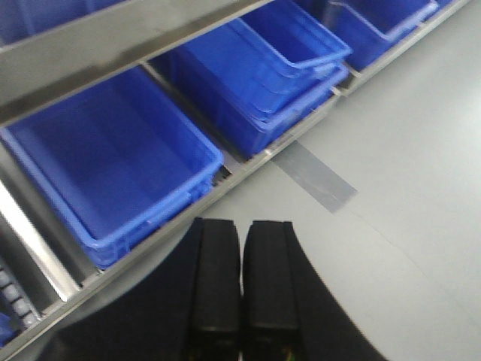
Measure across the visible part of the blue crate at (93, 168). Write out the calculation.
Physical span ≈ 37.4 cm
Edges: (49, 201), (176, 108)
Span in the image = √((176 - 49)² + (201 - 108)²) = 157 px
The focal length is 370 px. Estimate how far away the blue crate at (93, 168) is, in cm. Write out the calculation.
Distance = focal length · physical span / span in the image = 370 · 37.4 / 157 = 88.1 cm
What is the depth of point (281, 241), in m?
0.109
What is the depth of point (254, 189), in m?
1.354
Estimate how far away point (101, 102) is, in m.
1.016
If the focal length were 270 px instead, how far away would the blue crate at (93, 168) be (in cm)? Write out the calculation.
Distance = focal length · physical span / span in the image = 270 · 37.4 / 157 = 64.3 cm
